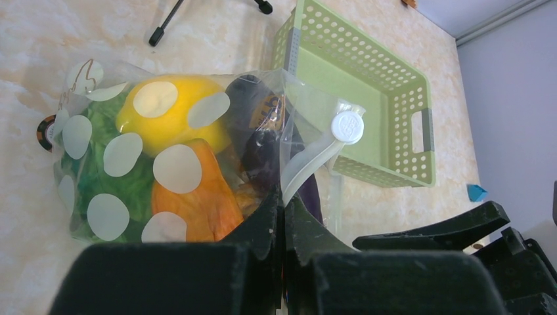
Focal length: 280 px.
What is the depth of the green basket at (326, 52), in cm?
44.1
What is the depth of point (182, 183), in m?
0.16
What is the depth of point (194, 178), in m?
0.16
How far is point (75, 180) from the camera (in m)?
0.18
